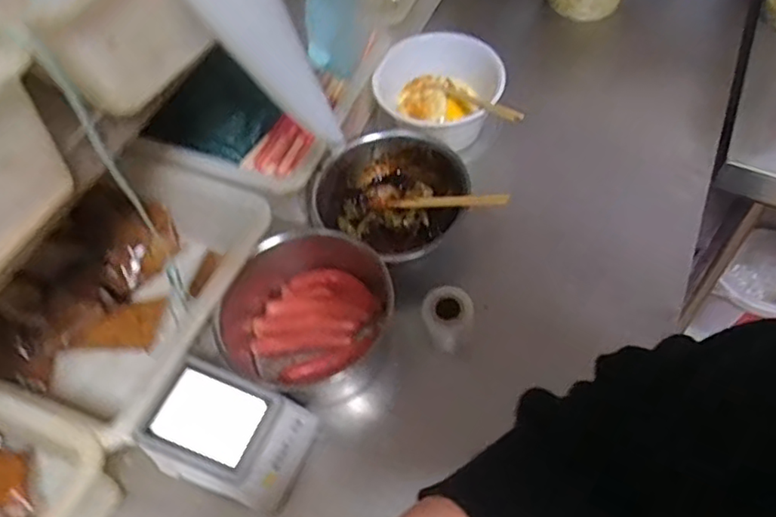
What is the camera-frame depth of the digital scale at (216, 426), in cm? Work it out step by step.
Edges: (156, 405), (301, 468)
Physical size across the line of sight ~ 14.8 cm
Size in the image = sqrt((301 - 156)**2 + (468 - 405)**2) = 158 px
Focal length ~ 600 px
Depth = focal length * physical size / size in the image = 600 * 14.8 / 158 = 56.2 cm
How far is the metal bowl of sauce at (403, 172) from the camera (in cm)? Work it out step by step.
Edges: (326, 158), (453, 224)
Physical size across the line of sight ~ 17.3 cm
Size in the image = sqrt((453 - 326)**2 + (224 - 158)**2) = 143 px
Depth = focal length * physical size / size in the image = 600 * 17.3 / 143 = 72.6 cm
